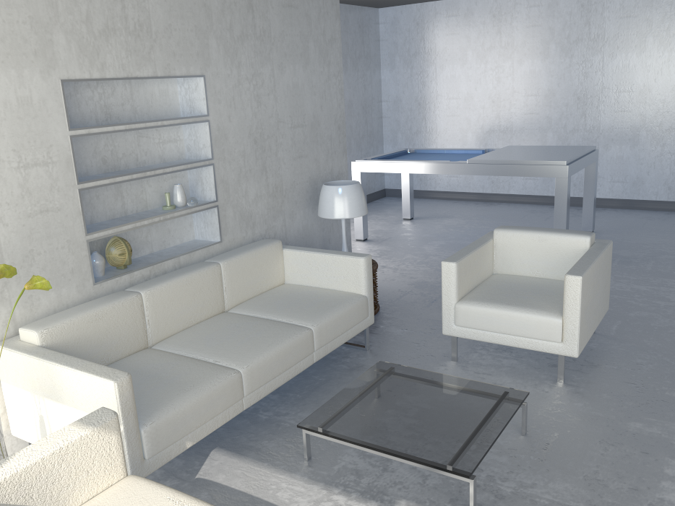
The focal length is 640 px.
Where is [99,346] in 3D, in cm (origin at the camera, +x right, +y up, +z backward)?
(-109, -43, -293)

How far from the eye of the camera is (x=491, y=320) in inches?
137

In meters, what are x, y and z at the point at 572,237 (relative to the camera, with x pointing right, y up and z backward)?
(1.36, 0.09, -3.74)

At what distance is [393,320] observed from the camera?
14.4ft

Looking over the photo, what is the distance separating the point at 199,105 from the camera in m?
3.72

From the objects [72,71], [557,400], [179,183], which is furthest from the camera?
[179,183]

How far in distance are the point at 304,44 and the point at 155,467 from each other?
303cm

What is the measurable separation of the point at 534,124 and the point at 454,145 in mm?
1053

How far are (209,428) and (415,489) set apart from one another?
90cm

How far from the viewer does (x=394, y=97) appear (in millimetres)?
8615

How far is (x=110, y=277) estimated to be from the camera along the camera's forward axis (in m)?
3.27

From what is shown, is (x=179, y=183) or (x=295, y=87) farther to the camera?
(x=295, y=87)

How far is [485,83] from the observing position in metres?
7.91

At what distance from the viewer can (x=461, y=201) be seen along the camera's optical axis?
843 centimetres

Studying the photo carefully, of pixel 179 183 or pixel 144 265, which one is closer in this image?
pixel 144 265

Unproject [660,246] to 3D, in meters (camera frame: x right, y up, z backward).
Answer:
(2.90, 0.06, -5.80)

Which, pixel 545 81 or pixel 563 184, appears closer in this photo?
pixel 563 184

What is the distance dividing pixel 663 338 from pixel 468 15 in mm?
5235

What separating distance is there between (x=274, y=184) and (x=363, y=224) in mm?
2344

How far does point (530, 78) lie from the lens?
7622mm

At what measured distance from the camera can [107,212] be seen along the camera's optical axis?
11.3 ft

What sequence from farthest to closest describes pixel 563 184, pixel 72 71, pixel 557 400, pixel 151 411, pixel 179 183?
pixel 563 184 > pixel 179 183 > pixel 557 400 > pixel 72 71 > pixel 151 411

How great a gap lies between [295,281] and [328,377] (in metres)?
0.74
